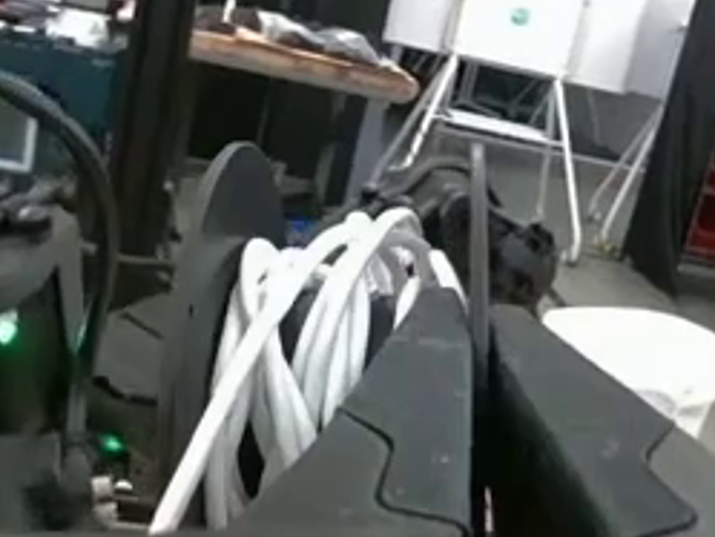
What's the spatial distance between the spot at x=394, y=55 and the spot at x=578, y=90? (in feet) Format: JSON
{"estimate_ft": 3.5}

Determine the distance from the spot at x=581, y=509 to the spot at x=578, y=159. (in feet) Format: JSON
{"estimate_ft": 17.6}

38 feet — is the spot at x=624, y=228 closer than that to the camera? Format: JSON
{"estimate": true}

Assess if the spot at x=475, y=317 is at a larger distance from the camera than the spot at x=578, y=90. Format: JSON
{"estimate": false}

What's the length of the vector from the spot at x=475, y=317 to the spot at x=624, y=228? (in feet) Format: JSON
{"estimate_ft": 16.9}

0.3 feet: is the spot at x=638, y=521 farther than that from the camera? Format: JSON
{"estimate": false}

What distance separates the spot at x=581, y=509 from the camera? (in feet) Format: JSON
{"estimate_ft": 0.2}

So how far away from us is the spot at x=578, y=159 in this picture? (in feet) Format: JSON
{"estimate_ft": 17.2}

